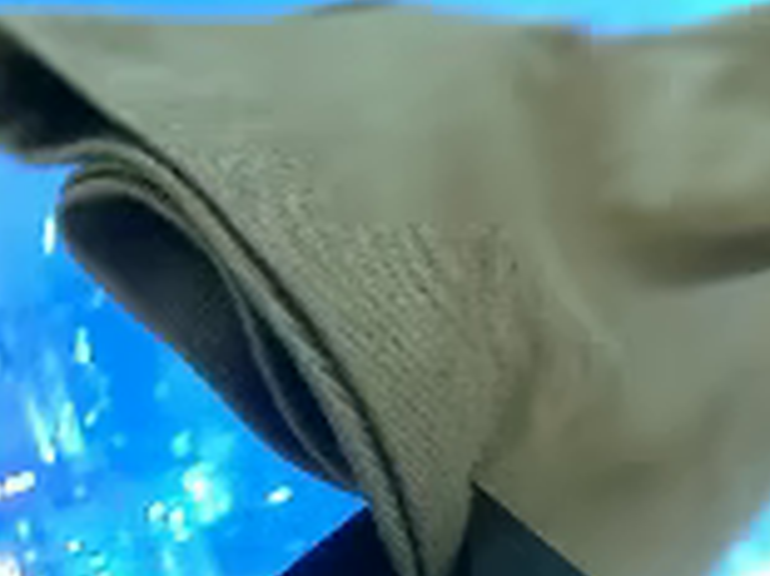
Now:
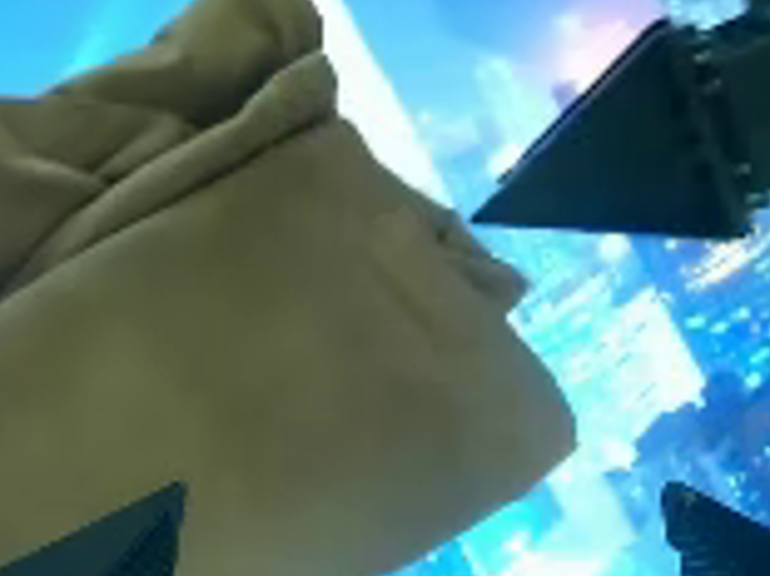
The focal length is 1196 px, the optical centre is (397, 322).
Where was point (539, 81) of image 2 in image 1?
out of view
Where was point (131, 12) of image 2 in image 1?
out of view
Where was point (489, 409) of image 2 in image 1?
out of view
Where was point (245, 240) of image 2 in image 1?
out of view
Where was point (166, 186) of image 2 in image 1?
out of view
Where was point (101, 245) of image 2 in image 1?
out of view
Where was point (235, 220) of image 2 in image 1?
out of view
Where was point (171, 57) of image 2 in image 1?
out of view
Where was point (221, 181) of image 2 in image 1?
out of view
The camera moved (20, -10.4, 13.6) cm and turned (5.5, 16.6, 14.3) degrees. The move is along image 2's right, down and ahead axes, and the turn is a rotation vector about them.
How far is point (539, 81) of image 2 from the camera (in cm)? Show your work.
Match in image 1: out of view, so can't triangulate
Depth ≈ 48.0 cm
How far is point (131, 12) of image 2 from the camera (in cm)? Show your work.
Match in image 1: out of view, so can't triangulate
Depth ≈ 38.0 cm
